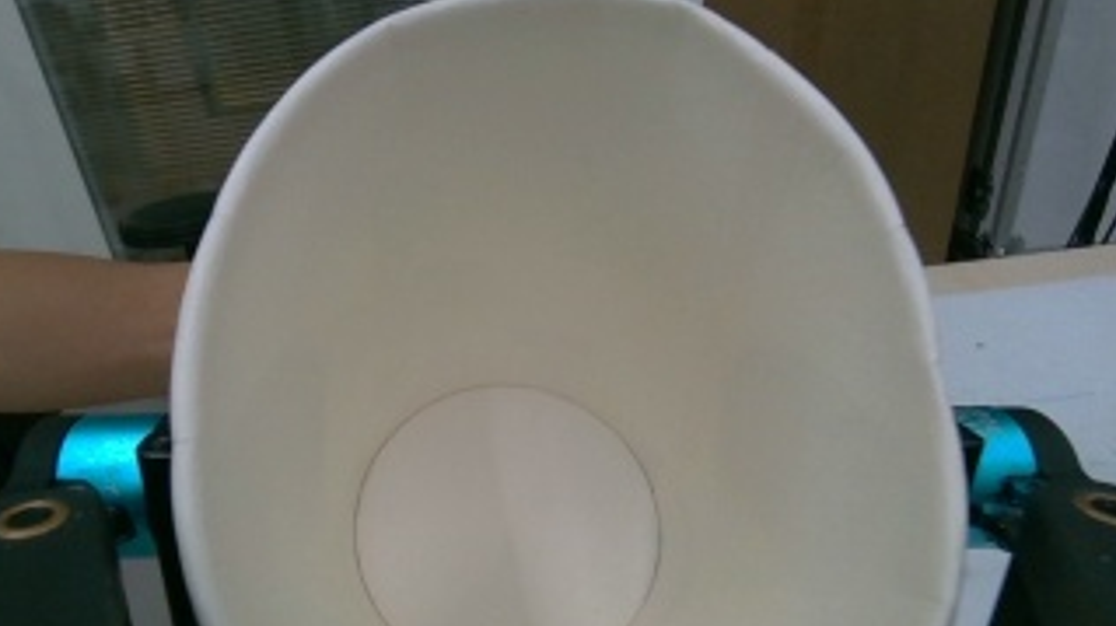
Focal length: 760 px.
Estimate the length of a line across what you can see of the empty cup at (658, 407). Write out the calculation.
True size ≈ 7.3 cm
Endpoints: (173, 416), (942, 402)
Size in the image = √((942 − 173)² + (416 − 402)²) = 769 px
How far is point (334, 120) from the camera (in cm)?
7.4
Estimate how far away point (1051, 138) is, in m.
1.72
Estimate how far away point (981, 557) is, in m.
0.29
